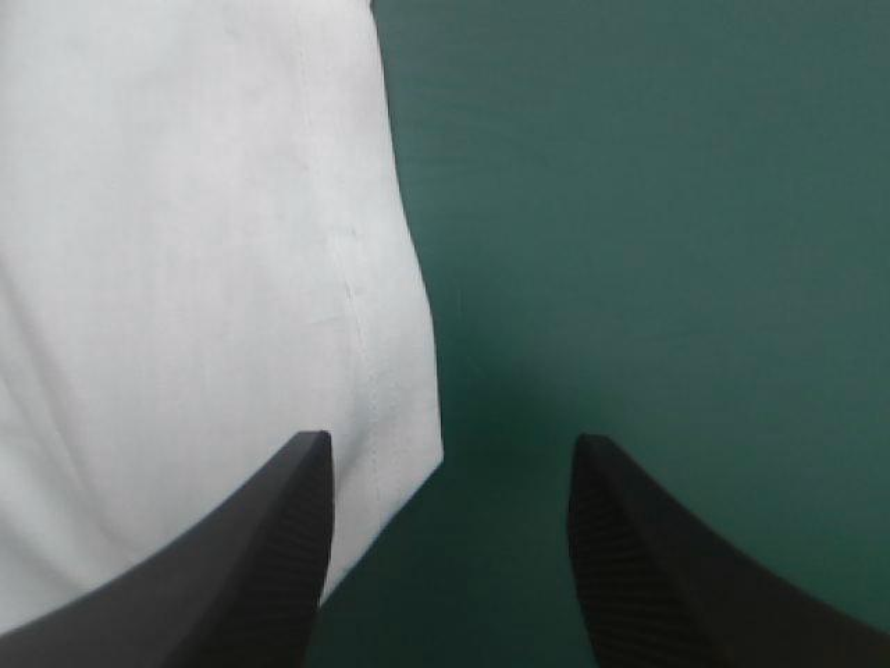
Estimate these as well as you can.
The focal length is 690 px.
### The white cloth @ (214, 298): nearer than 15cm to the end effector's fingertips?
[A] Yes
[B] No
A

